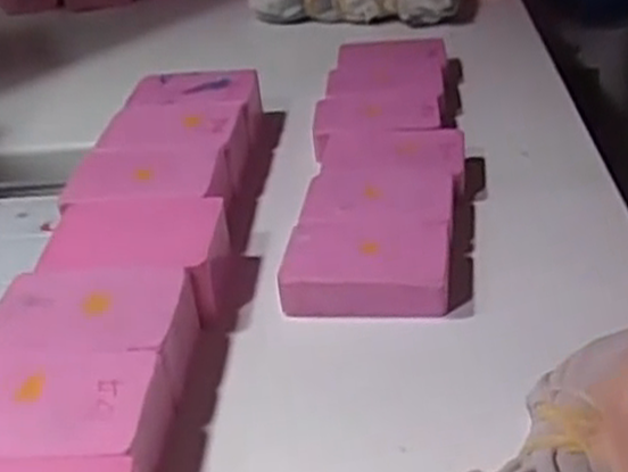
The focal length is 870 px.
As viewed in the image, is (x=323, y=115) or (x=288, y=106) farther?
(x=288, y=106)

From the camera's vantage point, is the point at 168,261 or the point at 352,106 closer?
the point at 168,261

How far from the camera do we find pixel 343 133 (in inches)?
17.82

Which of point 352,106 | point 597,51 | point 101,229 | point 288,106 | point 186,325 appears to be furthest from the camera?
point 597,51

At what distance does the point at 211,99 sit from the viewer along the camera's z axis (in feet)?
1.533

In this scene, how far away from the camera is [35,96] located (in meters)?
0.597

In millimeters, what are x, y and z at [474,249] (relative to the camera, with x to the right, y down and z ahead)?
(71, 6, 381)

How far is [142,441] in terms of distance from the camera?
0.272m

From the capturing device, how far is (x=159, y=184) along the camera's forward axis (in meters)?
0.403

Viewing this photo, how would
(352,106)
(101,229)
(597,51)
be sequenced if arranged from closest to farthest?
1. (101,229)
2. (352,106)
3. (597,51)

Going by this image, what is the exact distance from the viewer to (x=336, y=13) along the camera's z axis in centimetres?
61.7

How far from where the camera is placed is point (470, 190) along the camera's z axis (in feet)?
1.379

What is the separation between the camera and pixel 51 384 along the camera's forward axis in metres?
0.292

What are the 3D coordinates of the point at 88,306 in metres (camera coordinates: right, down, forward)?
(-0.082, 0.026, 0.326)

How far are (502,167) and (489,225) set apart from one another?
0.173 feet

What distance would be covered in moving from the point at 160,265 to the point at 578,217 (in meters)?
0.191

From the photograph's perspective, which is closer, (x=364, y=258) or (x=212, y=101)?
(x=364, y=258)

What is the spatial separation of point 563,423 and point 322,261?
0.137 metres

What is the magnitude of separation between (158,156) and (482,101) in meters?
0.193

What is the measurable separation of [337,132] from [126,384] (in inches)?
8.16

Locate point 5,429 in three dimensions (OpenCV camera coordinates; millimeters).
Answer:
(-95, 60, 277)

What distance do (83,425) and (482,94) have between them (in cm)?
32.5

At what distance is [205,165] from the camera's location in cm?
41.5
